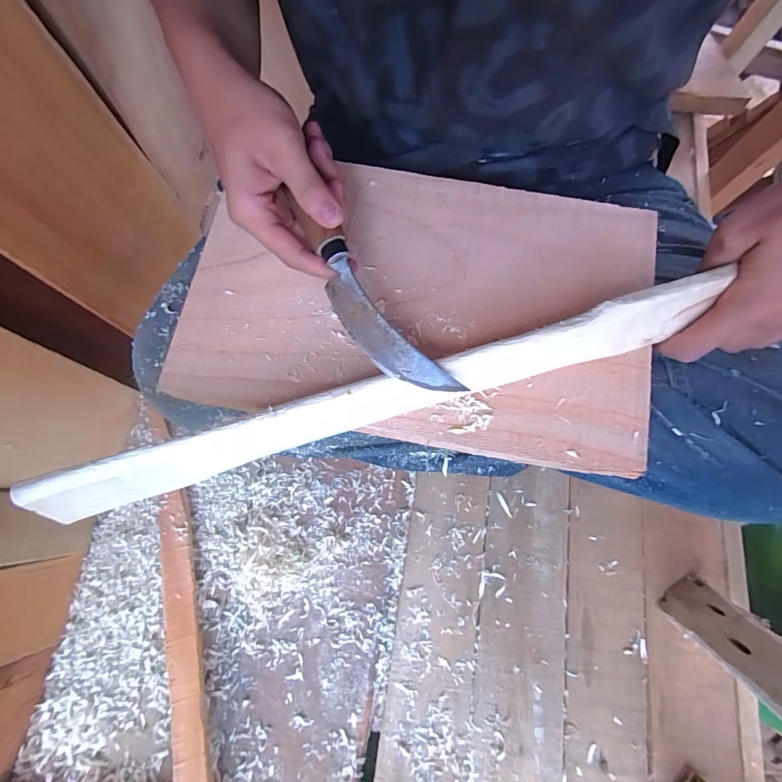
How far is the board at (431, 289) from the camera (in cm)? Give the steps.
Opposite edges: (192, 279), (652, 353)
True span ≈ 33.4 cm
Span in the image = sqrt((652 - 192)^2 + (353 - 279)^2) = 466 px
Focal length ≈ 400 px
Depth = focal length * true span / span in the image = 400 * 33.4 / 466 = 28.7 cm
